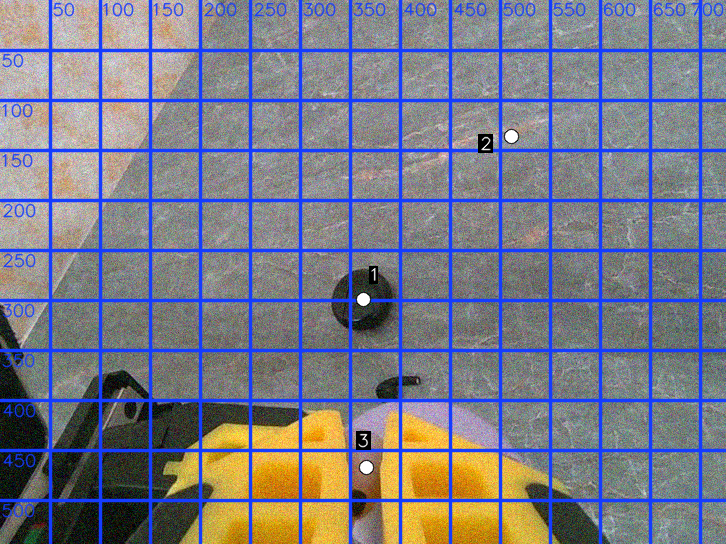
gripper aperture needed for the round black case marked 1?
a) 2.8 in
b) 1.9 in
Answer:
b) 1.9 in
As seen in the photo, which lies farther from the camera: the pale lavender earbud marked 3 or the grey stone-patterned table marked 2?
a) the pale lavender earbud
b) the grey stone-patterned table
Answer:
b) the grey stone-patterned table
